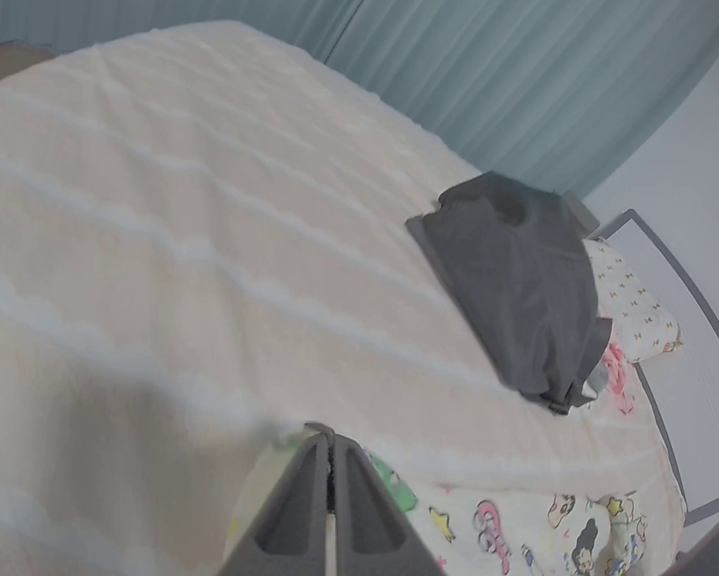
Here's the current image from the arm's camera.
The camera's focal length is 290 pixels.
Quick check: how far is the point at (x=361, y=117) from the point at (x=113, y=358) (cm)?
59.1cm

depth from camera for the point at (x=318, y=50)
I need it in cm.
95.8cm

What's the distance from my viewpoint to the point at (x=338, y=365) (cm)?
17.5cm

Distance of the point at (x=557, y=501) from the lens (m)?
0.202m

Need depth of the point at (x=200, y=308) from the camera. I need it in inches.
5.6in

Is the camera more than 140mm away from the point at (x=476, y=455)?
Yep

